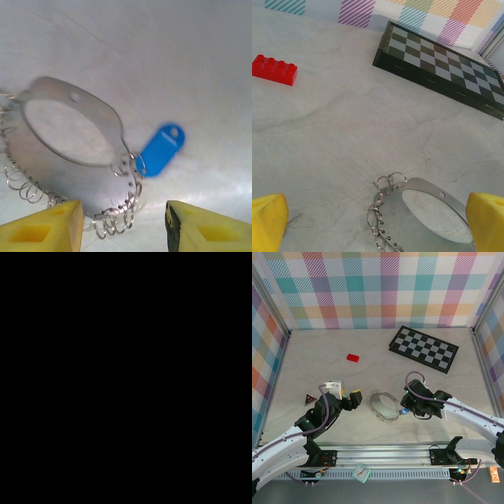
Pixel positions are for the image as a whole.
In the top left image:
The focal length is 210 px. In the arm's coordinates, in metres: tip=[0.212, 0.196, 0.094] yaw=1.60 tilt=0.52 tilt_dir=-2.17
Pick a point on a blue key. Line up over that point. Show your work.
Blue key: at (162, 150)
Going straight down, the gripper lands at: (167, 159)
Offset right in the picture ≈ -0.004 m
Offset up in the picture ≈ 0.007 m
Picture right, in the arm's axes = (cos(yaw), sin(yaw)) = (cos(1.60), sin(1.60)) = (-0.029, 1.000)
Picture up, in the arm's axes = (-sin(yaw), cos(yaw)) = (-1.000, -0.029)
Move = offset right · picture right + offset up · picture up = -0.004 · (-0.029, 1.000) + 0.007 · (-1.000, -0.029) = (-0.007, -0.004) m
New position = tip + move = (0.212, 0.196) + (-0.007, -0.004) = (0.205, 0.192) m
Distance to move = √((-0.007)² + (-0.004)²) = 0.008 m
Lined up to begin with (within 0.02 m)? 0.008 < 0.02, so yes
